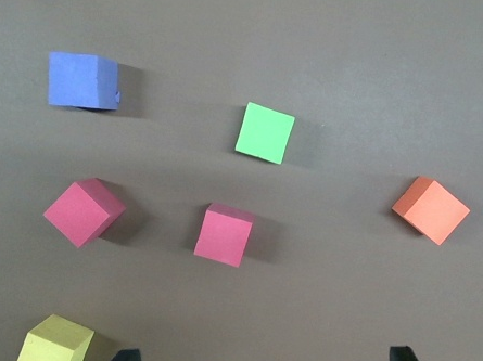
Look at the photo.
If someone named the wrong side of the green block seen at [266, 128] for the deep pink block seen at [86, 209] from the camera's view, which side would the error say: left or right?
Right.

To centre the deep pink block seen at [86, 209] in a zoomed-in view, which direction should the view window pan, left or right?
Left.

